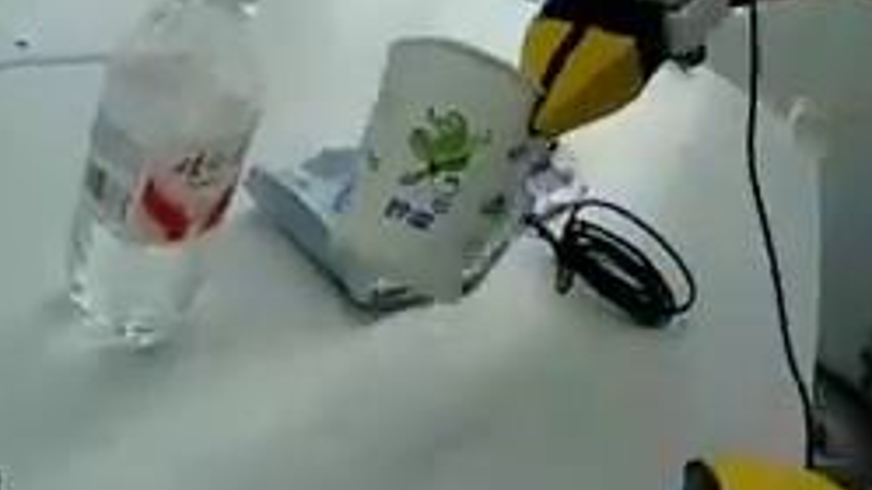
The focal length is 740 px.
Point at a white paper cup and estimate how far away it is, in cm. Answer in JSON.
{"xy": [436, 194], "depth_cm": 25.0}
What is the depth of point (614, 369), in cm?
42.3
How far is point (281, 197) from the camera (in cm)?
41.6
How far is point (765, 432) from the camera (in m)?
0.413
